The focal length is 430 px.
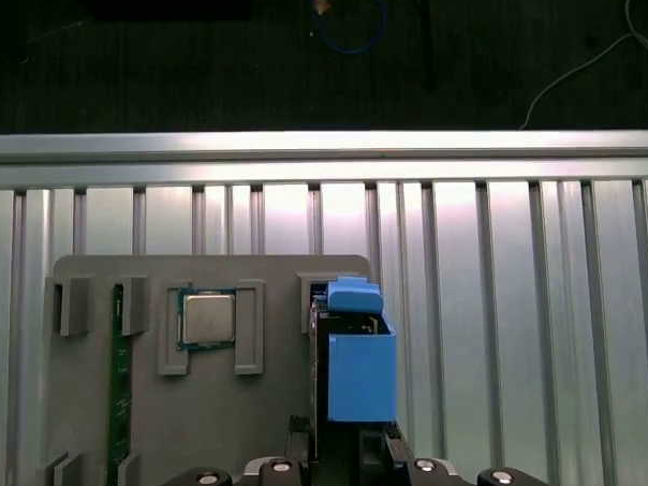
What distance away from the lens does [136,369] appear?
10.56 inches

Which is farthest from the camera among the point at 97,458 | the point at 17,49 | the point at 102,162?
the point at 17,49

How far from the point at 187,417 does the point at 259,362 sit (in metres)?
0.059

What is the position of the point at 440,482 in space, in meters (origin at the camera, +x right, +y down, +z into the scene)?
(0.028, 0.057, 0.100)

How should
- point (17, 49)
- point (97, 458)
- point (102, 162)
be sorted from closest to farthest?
point (97, 458), point (102, 162), point (17, 49)

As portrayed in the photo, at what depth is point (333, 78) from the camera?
1.173 m

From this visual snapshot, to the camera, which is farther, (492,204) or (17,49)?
(17,49)

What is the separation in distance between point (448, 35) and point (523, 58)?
0.226 m

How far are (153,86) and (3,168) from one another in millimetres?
959

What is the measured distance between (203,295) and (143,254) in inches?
2.15

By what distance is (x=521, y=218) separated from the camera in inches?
12.13

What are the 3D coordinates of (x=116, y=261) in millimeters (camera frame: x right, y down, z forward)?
(-137, 12, 276)

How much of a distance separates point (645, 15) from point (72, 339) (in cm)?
168.1

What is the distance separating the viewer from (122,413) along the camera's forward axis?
0.841 feet

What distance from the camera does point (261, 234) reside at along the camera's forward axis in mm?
294

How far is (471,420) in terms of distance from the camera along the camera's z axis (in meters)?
0.290

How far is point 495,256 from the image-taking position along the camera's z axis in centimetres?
30.3

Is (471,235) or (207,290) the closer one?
(207,290)

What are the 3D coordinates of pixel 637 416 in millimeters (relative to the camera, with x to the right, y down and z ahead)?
(222, 123, 299)

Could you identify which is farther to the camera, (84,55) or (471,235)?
(84,55)

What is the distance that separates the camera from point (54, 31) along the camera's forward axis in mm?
1133

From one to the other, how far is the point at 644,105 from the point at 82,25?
5.281ft

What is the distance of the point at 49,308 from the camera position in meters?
0.249
